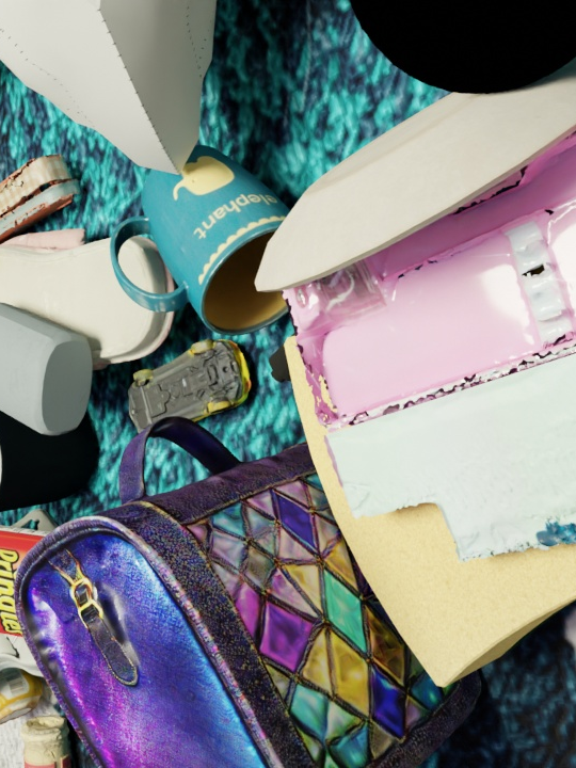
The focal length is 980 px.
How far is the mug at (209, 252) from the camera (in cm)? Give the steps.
Opposite edges: (211, 147), (212, 330)
Real size ≈ 11.3 cm
Size in pixels = √((212 − 211)² + (330 − 147)²) = 183 px
Distance = focal length × real size ÷ size in pixels = 980 × 11.3 ÷ 183 = 60.5 cm
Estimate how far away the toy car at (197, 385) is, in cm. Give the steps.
Opposite edges: (128, 408), (247, 364)
Real size ≈ 8.7 cm
Size in pixels = √((247 − 128)² + (408 − 364)²) = 127 px
Distance = focal length × real size ÷ size in pixels = 980 × 8.7 ÷ 127 = 67.1 cm
